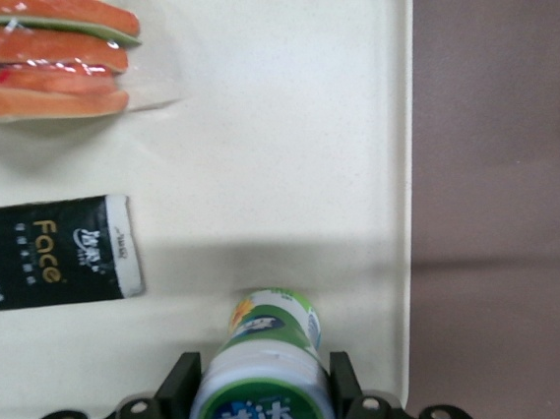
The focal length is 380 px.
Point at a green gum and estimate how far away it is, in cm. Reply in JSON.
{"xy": [265, 394], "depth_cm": 13.0}
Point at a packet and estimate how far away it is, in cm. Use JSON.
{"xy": [56, 251], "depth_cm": 18.7}
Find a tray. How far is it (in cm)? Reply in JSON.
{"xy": [297, 148], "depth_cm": 20.3}
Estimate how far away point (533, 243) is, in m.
0.206
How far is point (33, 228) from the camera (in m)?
0.186
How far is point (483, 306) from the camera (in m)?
0.213
